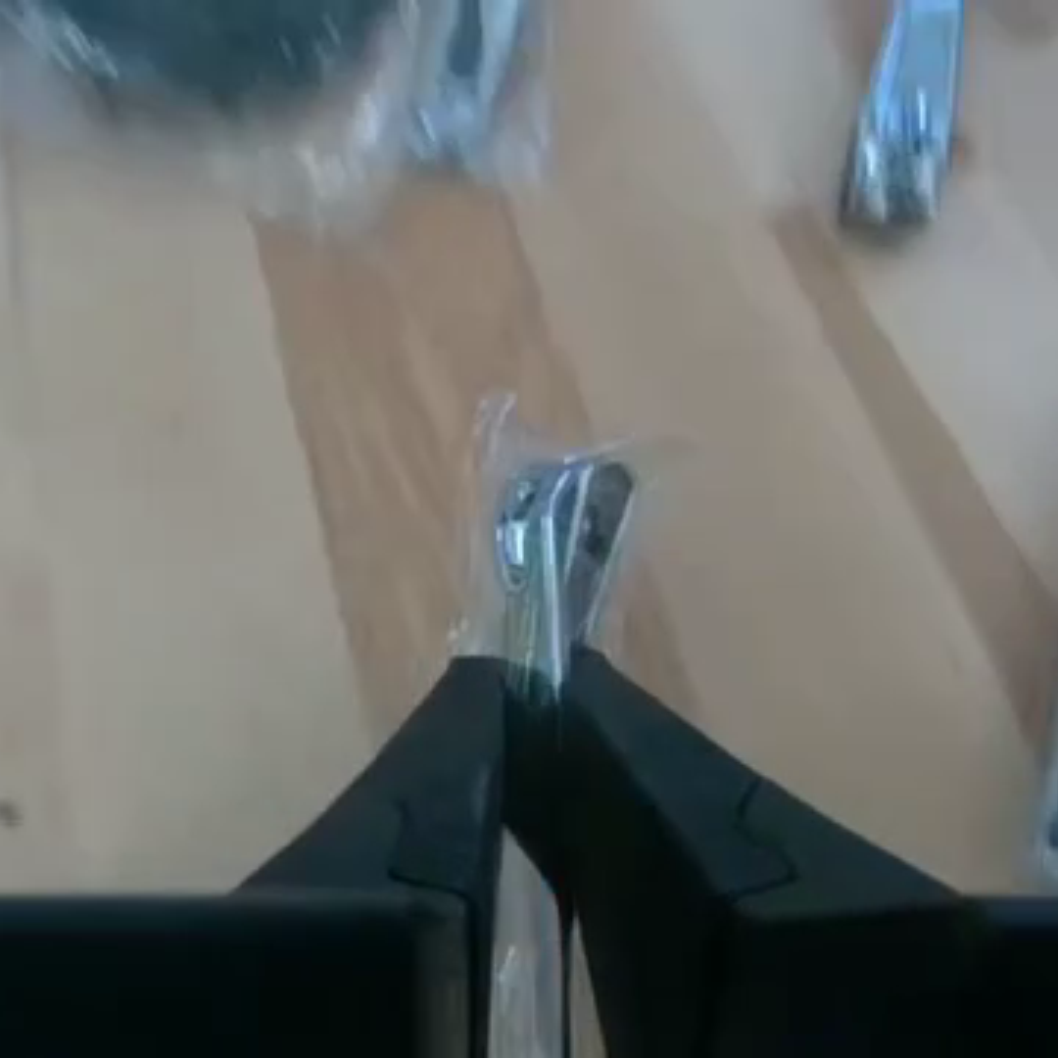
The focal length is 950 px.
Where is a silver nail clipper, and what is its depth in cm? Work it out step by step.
Pixel: (906, 116)
Opposite edges: (861, 104), (954, 123)
Apparent size = √((954 − 861)² + (123 − 104)²) = 95 px
Real size ≈ 1.6 cm
Distance = focal length × real size / apparent size = 950 × 1.6 / 95 = 16.0 cm
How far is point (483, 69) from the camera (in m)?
0.178
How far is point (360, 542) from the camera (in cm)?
14.7
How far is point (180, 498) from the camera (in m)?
0.151
